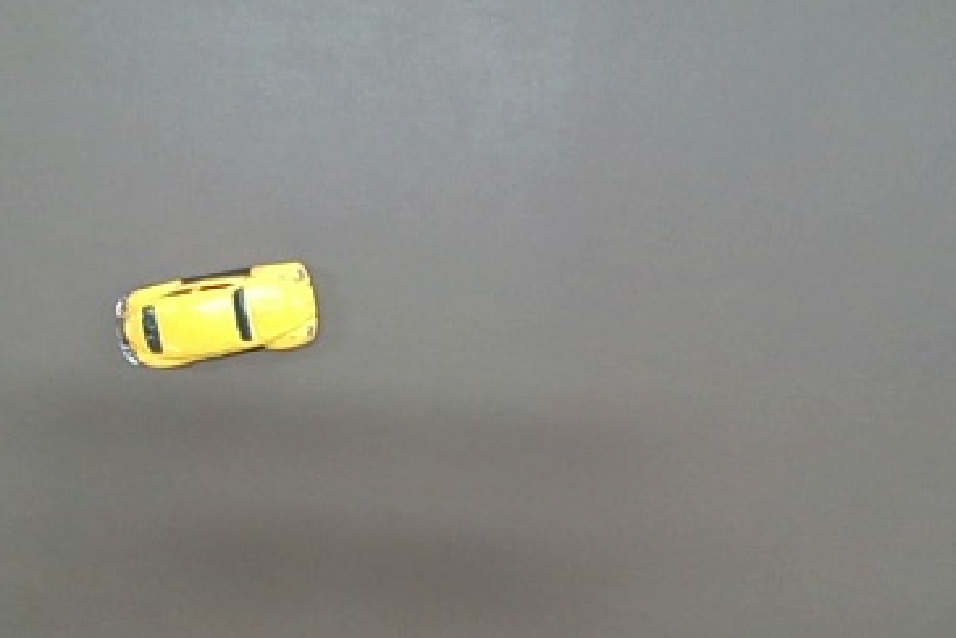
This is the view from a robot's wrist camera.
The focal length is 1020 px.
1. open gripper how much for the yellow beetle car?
Probably around 4.4 cm.
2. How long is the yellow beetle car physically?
Estimated 10.8 cm.
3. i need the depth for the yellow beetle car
Around 54.3 cm.
